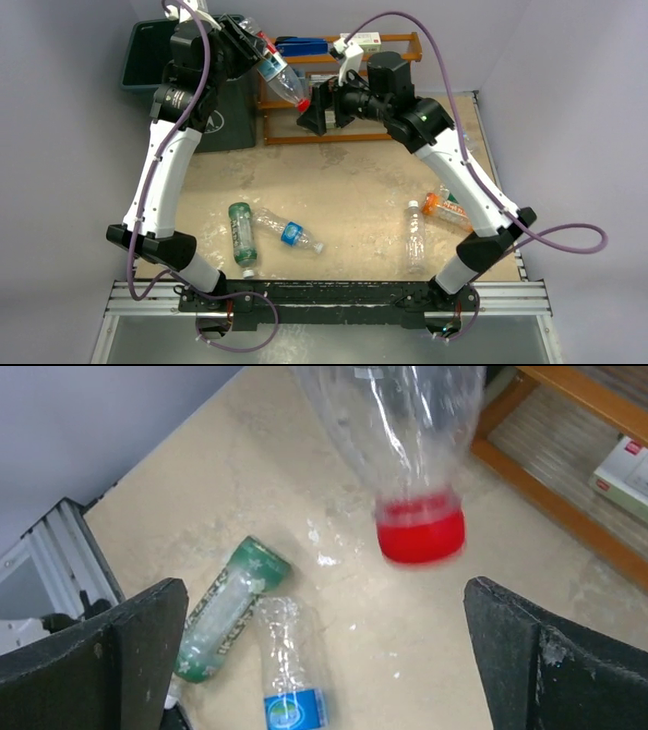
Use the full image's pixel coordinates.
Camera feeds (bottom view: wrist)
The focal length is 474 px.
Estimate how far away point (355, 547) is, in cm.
56.6
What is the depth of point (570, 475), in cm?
50.9
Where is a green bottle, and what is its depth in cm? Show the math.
Pixel: (230, 607)
Endpoints: (177, 676), (271, 550)
Span in pixels = √((271 − 177)² + (676 − 550)²) = 157 px
Physical span ≈ 17.4 cm
Distance = focal length × physical span / span in pixels = 474 × 17.4 / 157 = 52.5 cm
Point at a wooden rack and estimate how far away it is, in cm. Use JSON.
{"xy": [622, 389], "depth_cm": 37.3}
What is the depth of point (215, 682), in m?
0.569
